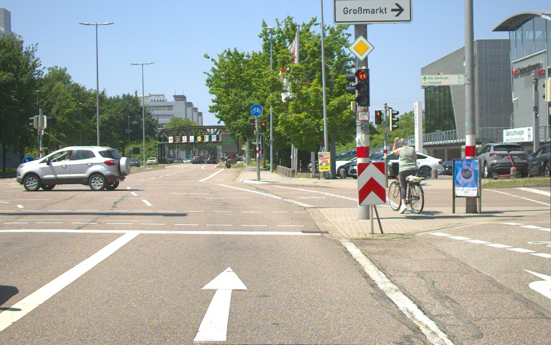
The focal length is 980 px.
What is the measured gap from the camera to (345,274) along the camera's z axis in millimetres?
12329

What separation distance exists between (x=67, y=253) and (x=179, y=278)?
3.21m

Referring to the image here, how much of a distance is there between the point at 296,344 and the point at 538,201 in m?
21.1

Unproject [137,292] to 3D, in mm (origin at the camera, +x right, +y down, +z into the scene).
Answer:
(-1476, 1325, 10623)

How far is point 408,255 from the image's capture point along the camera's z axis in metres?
14.6

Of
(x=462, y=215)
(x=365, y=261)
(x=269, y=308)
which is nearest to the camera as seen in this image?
(x=269, y=308)

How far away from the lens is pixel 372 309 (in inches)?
382

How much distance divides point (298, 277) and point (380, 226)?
748 centimetres

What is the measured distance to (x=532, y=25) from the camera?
2983 inches

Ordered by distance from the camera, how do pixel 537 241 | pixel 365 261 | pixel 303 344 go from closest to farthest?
pixel 303 344 → pixel 365 261 → pixel 537 241

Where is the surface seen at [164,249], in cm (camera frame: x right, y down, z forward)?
(-169, 123, 1520)

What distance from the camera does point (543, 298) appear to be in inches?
417

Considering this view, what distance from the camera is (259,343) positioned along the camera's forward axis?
7936mm

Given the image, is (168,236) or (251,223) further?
(251,223)

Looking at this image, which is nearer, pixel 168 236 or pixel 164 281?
pixel 164 281

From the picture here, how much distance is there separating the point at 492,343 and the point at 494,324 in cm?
93

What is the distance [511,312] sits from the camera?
976cm

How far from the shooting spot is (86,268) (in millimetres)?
12607

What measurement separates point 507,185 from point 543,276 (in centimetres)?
2449

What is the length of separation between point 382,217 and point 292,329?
13.2 metres

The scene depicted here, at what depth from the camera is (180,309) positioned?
376 inches

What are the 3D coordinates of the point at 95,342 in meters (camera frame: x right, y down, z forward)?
(-1.42, 1.37, 7.84)

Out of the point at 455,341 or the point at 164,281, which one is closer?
the point at 455,341
